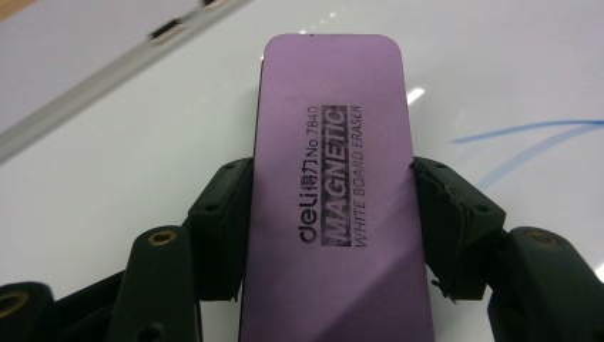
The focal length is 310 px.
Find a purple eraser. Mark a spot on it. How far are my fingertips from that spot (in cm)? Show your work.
Where the fingertips would meet: at (328, 191), depth ≈ 11.4 cm
Purple eraser: at (336, 285), depth ≈ 7.6 cm
Forward = object depth - fingertip depth = 7.6 - 11.4 = -3.8 cm
Right of the fingertips ≈ -0.1 cm
Down from the fingertips ≈ 2.1 cm
Total distance = √(forward² + right² + down²) = √((-3.8)² + (-0.1)² + 2.1²) = 4.3 cm
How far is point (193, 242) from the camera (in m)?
0.07
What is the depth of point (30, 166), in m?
0.15
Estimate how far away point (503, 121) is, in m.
0.13
